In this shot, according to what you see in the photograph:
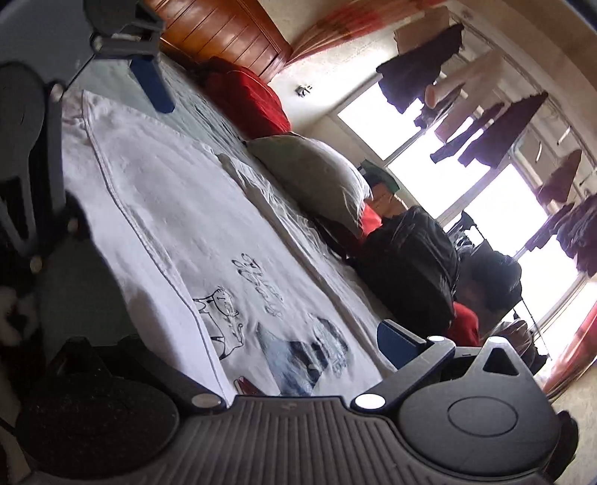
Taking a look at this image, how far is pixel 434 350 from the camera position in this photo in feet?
0.258

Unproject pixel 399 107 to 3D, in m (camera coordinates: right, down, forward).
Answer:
(0.987, -1.339, 2.097)

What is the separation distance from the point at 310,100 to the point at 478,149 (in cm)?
158.5

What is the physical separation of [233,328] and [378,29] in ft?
7.026

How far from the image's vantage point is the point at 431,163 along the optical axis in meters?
2.371

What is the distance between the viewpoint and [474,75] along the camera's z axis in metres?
1.296

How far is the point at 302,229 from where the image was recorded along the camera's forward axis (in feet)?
1.711

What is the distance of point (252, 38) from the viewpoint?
48.17 inches

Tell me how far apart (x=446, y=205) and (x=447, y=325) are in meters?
2.137

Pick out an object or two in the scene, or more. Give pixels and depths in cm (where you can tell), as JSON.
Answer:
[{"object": "black backpack", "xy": [410, 269], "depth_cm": 65.6}, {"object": "bed", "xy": [101, 295], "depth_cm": 12.6}, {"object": "grey pillow", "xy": [317, 179], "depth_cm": 80.7}, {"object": "bright window", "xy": [429, 164]}, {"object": "white T-shirt", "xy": [179, 209], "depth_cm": 23.3}]

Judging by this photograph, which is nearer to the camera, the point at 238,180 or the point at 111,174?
the point at 111,174

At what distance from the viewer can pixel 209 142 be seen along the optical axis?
1.601ft

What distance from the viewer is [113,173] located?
18.6 cm

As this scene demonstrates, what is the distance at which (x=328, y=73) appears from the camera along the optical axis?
2.060 metres

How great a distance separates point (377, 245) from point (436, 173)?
218.8cm

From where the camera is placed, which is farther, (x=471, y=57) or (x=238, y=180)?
(x=471, y=57)

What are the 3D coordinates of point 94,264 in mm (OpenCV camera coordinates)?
(-111, 4, 130)

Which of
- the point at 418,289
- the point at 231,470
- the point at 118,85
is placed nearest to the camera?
the point at 231,470
